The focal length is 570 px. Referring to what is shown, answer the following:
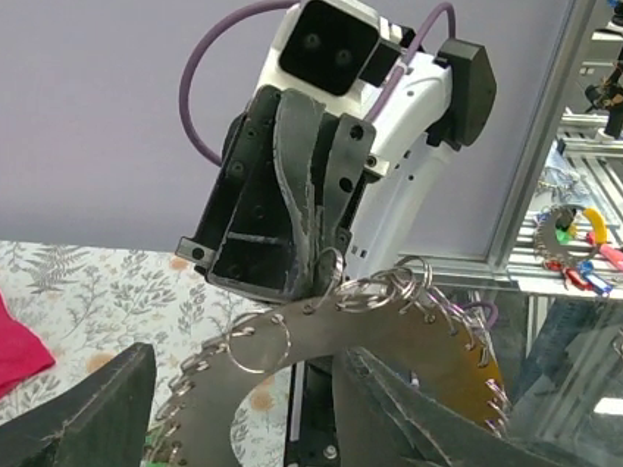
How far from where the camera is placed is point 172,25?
2.476 feet

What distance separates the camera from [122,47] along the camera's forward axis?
77.0 cm

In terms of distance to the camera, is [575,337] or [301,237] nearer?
[301,237]

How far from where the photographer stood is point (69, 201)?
90.8cm

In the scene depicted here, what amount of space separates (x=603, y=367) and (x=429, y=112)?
479 millimetres

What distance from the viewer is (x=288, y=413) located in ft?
2.167

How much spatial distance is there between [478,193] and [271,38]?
37.4 cm

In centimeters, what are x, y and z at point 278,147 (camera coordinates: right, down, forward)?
(-1.5, -3.8, 25.8)

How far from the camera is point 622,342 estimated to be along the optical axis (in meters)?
0.809

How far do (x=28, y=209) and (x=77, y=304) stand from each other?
24.0cm

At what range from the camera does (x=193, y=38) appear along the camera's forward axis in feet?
2.501

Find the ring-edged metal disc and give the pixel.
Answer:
(221, 439)

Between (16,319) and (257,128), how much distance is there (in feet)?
2.067

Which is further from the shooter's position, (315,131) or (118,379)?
(315,131)

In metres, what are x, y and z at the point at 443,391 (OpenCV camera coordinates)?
(0.046, 0.056, 0.201)

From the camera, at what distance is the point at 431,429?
89 mm

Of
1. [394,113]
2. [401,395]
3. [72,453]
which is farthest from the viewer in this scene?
[394,113]

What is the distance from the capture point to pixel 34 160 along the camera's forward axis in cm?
86.9
